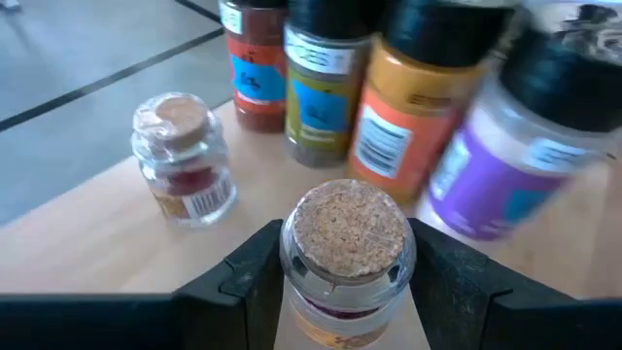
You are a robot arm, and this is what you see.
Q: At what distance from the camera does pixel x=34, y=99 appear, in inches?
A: Pixel x=34, y=99 sits about 57.9 in away.
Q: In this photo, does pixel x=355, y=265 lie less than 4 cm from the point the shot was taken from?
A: no
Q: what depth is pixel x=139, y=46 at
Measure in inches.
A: 71.8 in or so.
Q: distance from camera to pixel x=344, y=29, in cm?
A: That's 12.7 cm.
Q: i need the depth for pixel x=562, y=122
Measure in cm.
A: The depth is 9.7 cm.
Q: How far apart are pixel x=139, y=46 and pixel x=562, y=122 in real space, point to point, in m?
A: I'd say 2.177 m.
